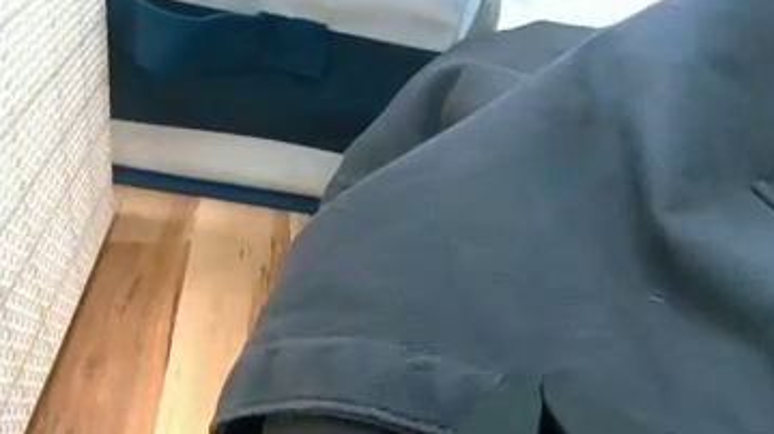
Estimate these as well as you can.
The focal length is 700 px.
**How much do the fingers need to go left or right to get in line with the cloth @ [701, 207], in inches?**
right 1.7 inches

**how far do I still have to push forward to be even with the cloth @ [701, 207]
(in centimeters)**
roughly 6.9 centimeters

